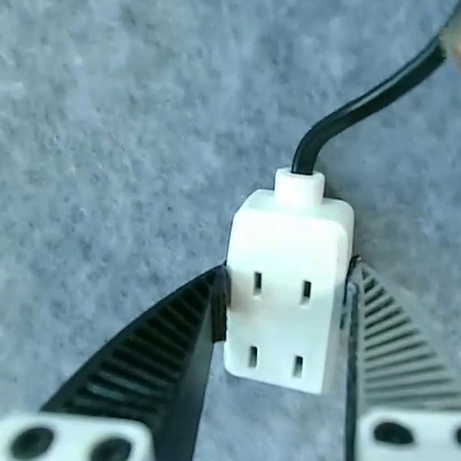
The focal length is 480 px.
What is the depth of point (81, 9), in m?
0.126
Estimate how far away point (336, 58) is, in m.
0.118
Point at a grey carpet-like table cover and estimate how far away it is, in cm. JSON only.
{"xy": [60, 119], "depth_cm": 13.9}
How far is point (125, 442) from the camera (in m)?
0.074
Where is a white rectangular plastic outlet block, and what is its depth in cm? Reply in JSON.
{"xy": [291, 238], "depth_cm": 11.8}
